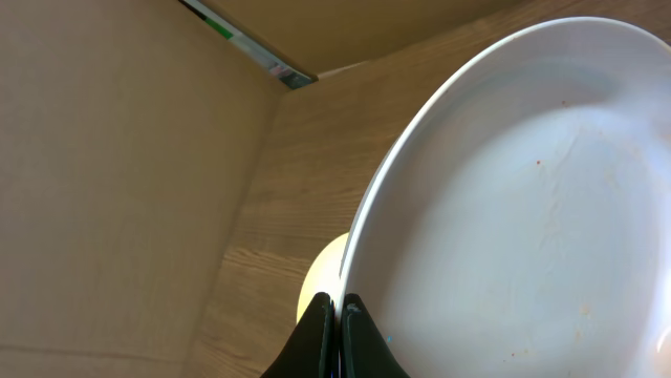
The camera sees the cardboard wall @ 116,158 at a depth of 583mm.
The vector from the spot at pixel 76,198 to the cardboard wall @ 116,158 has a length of 90mm.
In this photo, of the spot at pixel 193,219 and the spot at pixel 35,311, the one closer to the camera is the spot at pixel 35,311.
